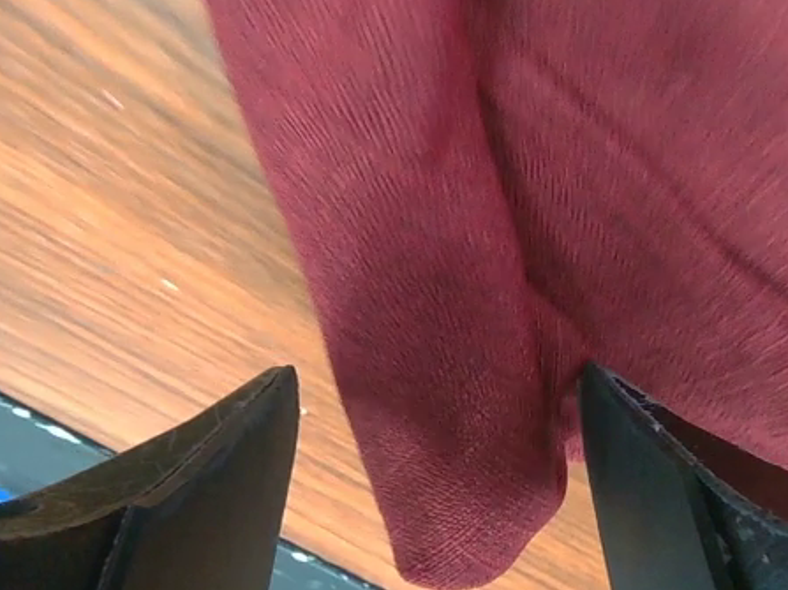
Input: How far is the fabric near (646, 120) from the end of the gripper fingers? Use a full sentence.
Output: Distance from the claw tips to the fabric near (646, 120) is estimated at 0.068 meters.
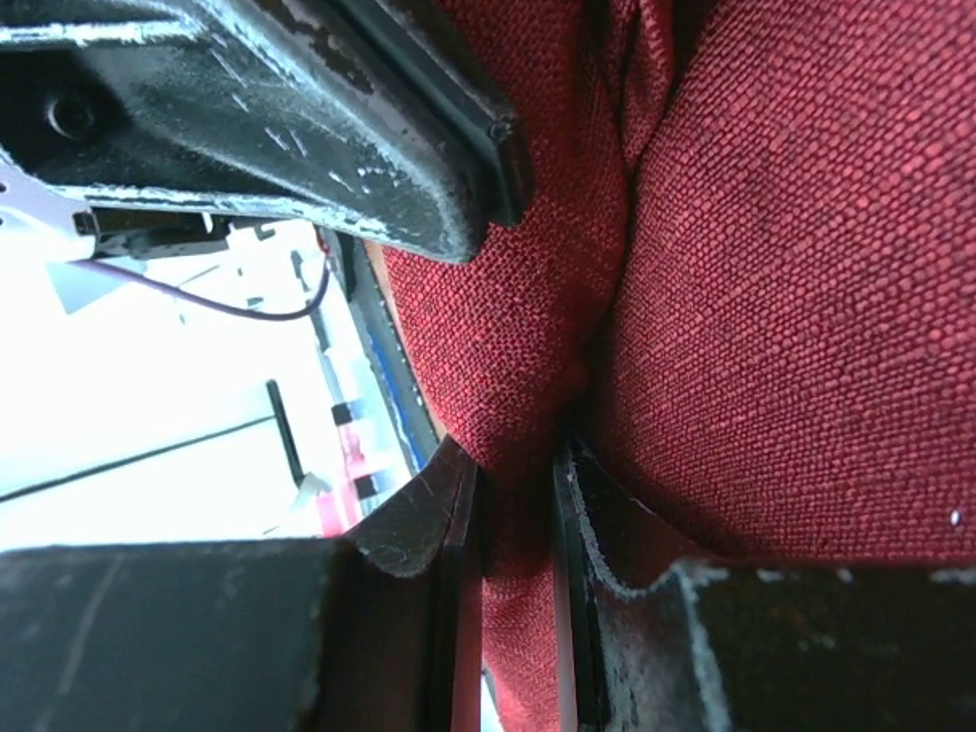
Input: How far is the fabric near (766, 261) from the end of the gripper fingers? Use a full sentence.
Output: Distance from the claw tips to the fabric near (766, 261) is estimated at 0.088 meters.
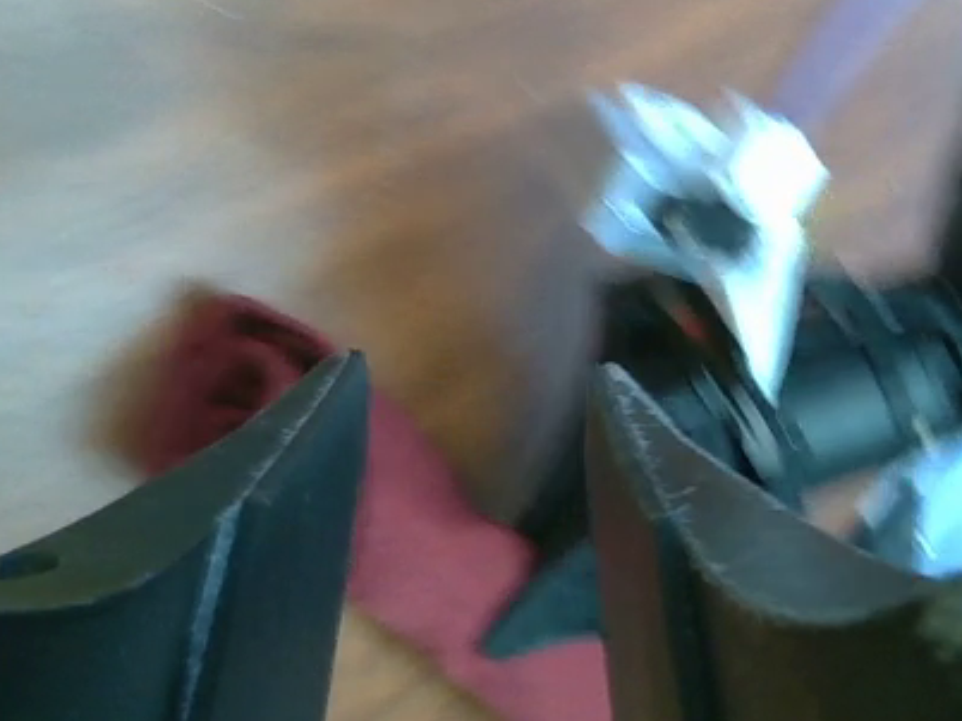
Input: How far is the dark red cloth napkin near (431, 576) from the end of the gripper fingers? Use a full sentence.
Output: Distance from the claw tips to the dark red cloth napkin near (431, 576) is estimated at 0.146 meters.
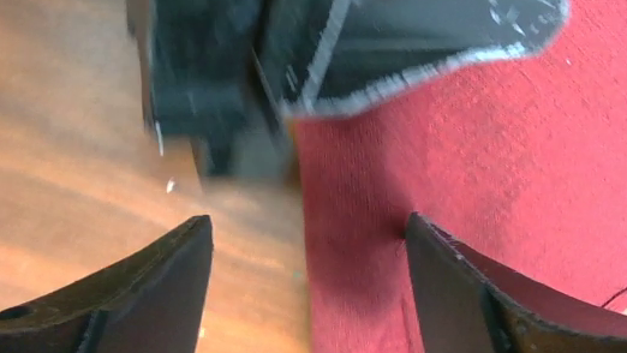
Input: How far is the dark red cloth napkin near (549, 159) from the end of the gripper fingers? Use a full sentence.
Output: Distance from the claw tips to the dark red cloth napkin near (549, 159) is estimated at 0.101 meters.
